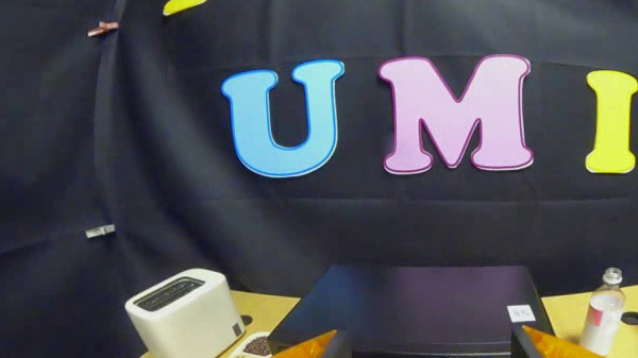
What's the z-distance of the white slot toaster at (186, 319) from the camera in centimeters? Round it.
Around 52 cm
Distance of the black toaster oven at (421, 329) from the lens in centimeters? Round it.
Around 33 cm
